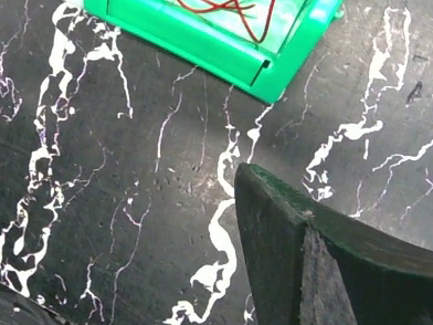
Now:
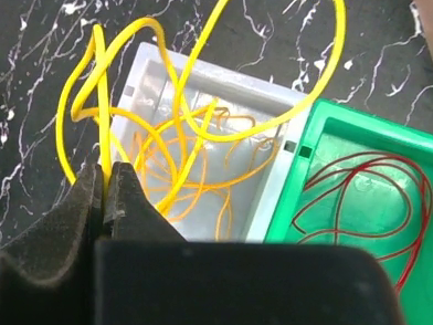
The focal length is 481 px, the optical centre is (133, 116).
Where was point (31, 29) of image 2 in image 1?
out of view
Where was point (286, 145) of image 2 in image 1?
out of view
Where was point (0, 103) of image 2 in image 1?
out of view
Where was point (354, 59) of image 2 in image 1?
out of view
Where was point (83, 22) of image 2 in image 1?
out of view
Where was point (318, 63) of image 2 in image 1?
out of view
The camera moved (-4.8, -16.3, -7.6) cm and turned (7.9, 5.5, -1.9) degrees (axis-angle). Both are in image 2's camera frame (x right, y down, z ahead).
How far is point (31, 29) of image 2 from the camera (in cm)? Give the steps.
In image 1: out of view, so can't triangulate
Depth ≈ 43.6 cm
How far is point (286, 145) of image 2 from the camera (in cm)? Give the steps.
In image 1: out of view, so can't triangulate
Depth ≈ 30.5 cm
